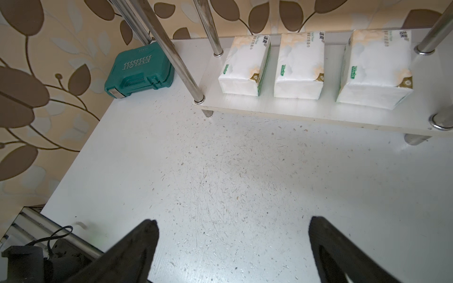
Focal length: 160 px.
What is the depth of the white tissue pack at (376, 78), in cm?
28.5
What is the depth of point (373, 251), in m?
0.267
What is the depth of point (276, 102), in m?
0.355
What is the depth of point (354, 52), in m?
0.294
